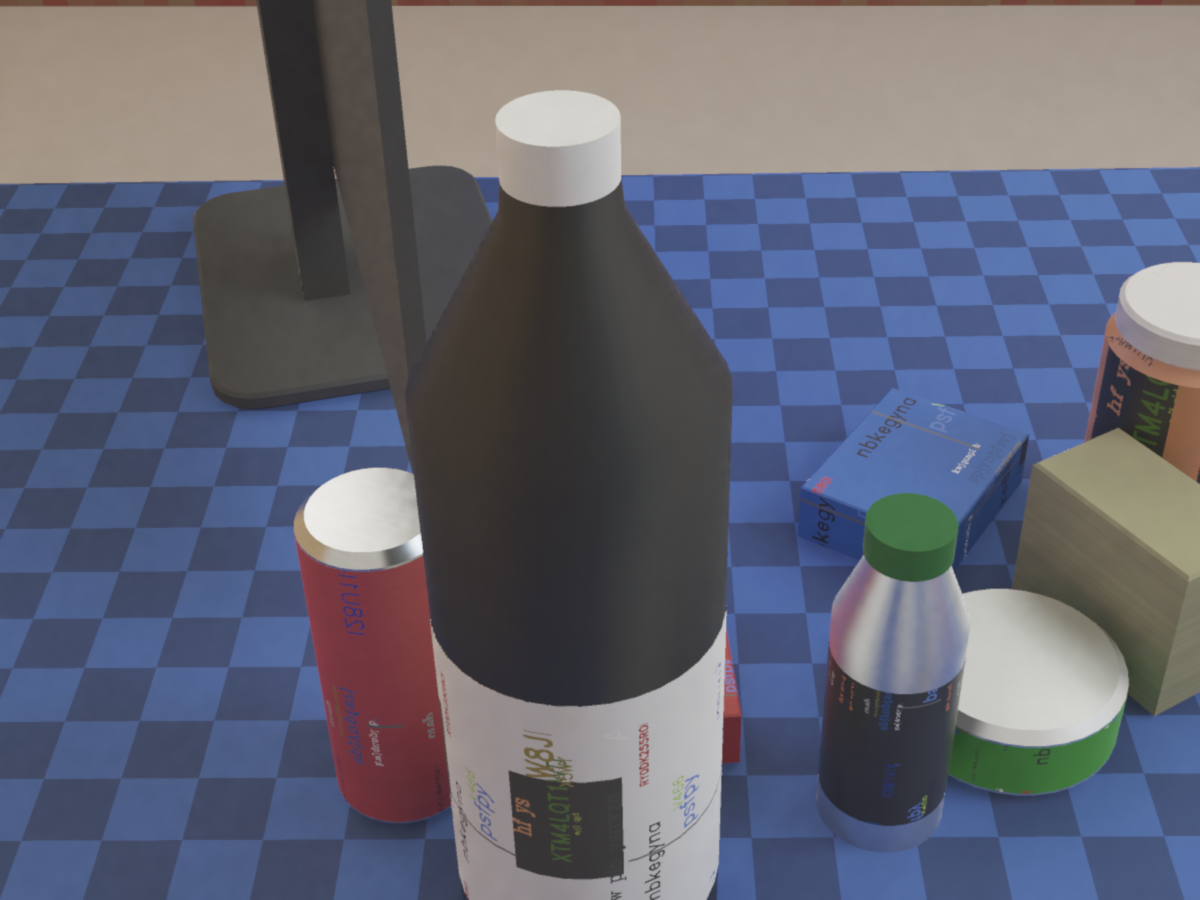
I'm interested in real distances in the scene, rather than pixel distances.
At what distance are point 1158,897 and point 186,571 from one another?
42.5cm

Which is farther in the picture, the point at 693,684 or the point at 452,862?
the point at 452,862

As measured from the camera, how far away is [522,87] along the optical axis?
3.04 meters

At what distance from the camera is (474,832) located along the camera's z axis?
1.695 feet

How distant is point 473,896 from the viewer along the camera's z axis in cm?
54.2

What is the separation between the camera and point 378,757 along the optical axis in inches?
23.65

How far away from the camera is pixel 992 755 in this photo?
61.7 centimetres

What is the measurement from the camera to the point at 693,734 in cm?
48.9

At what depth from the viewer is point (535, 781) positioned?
0.48 m

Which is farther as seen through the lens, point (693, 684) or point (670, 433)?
point (693, 684)

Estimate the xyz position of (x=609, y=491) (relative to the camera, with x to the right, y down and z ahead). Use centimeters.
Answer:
(0.2, 1.0, 41.6)

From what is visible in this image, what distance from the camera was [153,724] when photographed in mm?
671

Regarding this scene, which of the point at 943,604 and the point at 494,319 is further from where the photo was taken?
the point at 943,604

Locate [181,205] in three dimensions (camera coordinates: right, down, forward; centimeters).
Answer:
(-25.4, -14.8, 101.3)

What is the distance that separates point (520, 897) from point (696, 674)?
10.1 centimetres

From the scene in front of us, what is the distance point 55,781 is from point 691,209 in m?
0.52

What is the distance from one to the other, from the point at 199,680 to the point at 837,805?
0.877 ft
